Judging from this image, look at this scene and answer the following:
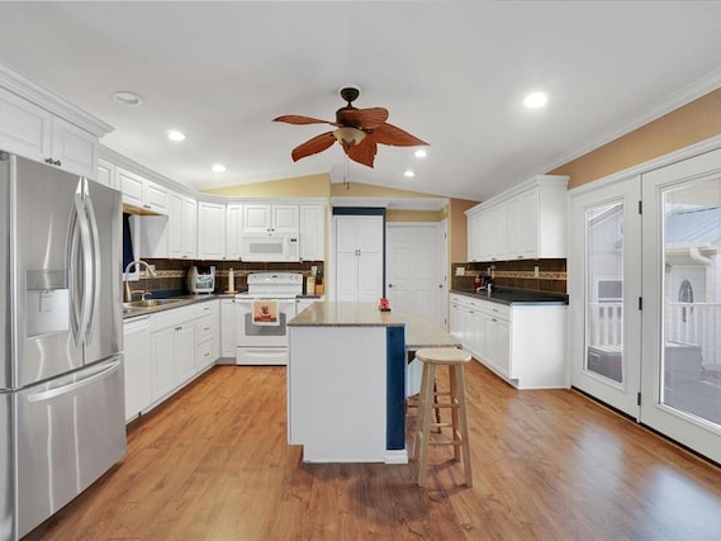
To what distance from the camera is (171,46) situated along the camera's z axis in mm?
2140

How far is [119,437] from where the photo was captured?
88.9 inches

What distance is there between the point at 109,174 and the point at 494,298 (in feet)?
12.7

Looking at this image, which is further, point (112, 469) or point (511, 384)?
point (511, 384)

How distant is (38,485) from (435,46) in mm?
3025

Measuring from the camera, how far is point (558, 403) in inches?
129

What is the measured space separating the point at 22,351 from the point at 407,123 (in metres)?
3.09

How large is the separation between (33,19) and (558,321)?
4.42 m

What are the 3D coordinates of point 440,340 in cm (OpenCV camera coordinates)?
(49, 42, 222)

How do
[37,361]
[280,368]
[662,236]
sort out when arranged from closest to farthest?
[37,361]
[662,236]
[280,368]

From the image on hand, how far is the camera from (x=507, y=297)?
13.8ft

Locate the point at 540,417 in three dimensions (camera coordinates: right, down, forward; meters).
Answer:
(1.48, 1.21, 2.98)

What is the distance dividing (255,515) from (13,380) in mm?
1238

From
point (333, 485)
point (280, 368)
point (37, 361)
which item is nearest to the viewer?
point (37, 361)

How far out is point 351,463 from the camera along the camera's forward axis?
2.34 m

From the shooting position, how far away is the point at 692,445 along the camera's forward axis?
7.67 ft

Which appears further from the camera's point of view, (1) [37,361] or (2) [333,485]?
(2) [333,485]

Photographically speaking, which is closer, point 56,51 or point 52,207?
point 52,207

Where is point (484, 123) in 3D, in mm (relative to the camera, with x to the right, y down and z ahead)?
(1108, -1306, 3239)

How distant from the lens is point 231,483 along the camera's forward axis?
214cm

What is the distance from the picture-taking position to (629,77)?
90.5 inches

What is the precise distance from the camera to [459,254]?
243 inches

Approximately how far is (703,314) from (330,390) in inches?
96.1
